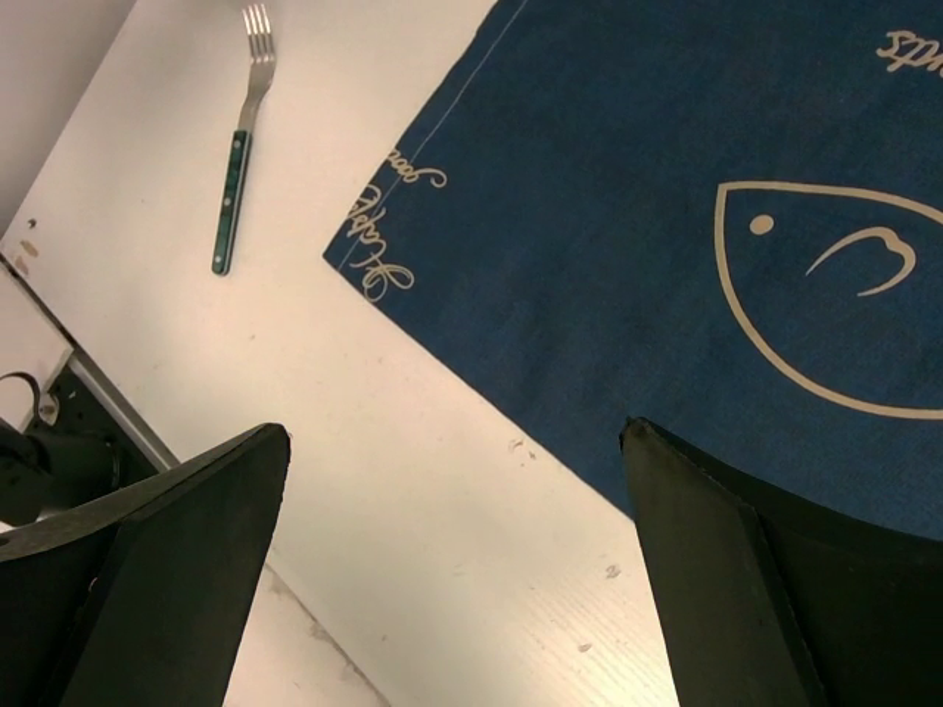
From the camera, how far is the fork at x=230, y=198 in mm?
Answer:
around 451 mm
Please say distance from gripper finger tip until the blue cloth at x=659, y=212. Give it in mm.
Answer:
around 240 mm
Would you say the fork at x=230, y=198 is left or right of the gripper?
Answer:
left
